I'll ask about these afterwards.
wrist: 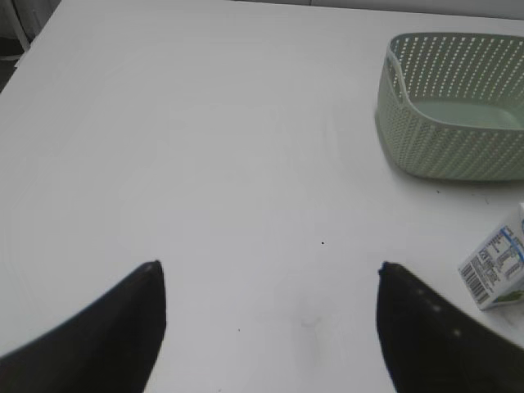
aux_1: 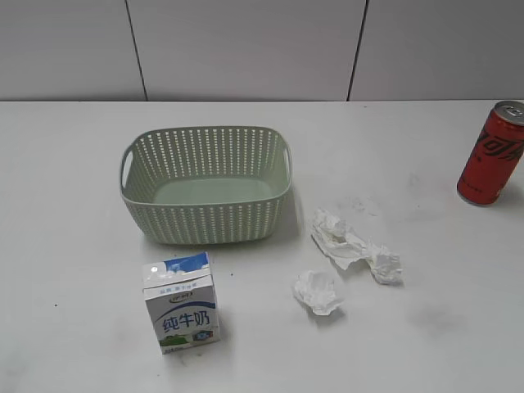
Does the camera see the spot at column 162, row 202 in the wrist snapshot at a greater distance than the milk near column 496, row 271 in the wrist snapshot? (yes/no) yes
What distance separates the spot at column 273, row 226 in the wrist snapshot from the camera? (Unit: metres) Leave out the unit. 0.360
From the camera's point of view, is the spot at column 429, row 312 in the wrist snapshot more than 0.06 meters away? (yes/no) yes
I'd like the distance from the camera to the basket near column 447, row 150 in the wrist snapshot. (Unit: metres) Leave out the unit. 0.375
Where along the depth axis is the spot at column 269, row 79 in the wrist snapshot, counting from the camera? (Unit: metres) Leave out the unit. 0.495
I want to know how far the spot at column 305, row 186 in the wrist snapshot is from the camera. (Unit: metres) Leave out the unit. 0.391
